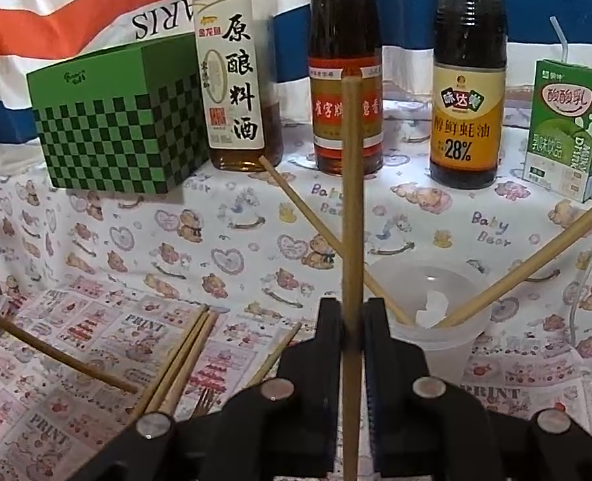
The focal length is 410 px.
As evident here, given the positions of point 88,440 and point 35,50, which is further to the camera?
point 35,50

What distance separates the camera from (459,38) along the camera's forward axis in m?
0.246

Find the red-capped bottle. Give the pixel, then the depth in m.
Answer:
(345, 37), 0.285 m

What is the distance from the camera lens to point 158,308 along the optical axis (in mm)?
434

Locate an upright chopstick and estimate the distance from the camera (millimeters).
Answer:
(352, 222), 112 millimeters

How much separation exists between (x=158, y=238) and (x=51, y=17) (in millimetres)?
301

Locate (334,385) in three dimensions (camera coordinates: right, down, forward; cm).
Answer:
(0.7, 2.9, 7.6)

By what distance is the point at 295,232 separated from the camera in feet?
1.154

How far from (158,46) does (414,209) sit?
9.84 inches

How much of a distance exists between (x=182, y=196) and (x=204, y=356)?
0.151 meters

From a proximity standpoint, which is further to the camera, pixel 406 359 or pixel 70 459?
pixel 70 459

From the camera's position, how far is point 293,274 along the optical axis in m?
0.378

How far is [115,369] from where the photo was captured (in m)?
0.354

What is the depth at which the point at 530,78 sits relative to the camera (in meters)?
0.287

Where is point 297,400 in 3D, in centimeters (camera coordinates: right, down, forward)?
(0.0, 3.0, 7.3)

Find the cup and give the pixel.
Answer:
(433, 308)

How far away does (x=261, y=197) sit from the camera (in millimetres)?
344

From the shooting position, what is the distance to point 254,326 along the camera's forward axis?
40.4 cm

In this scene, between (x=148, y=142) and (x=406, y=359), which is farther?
(x=148, y=142)

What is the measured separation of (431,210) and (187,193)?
21.8 centimetres
